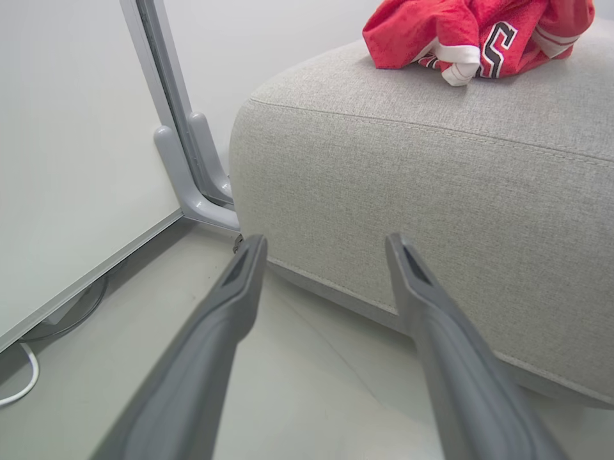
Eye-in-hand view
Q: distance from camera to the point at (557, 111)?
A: It's about 22.3 centimetres away.
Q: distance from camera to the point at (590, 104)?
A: It's about 22.0 centimetres away.
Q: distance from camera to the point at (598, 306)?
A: It's about 22.2 centimetres away.
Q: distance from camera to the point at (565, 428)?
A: It's about 34.5 centimetres away.
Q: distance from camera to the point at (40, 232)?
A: It's about 46.4 centimetres away.
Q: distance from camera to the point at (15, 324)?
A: It's about 46.7 centimetres away.
